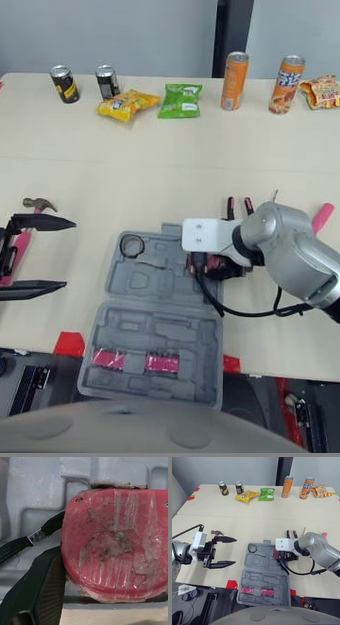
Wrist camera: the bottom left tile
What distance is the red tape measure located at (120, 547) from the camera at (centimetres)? 8.4 centimetres, roughly.
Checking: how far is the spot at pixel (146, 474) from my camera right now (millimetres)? Looks like 100 millimetres.
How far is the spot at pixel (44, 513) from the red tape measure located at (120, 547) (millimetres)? 49 millimetres
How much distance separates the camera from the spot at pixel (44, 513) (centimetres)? Maybe 10.9 centimetres.
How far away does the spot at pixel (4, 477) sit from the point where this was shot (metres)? It's roughly 0.105 metres from the lens.
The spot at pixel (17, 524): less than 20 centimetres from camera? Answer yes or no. Yes
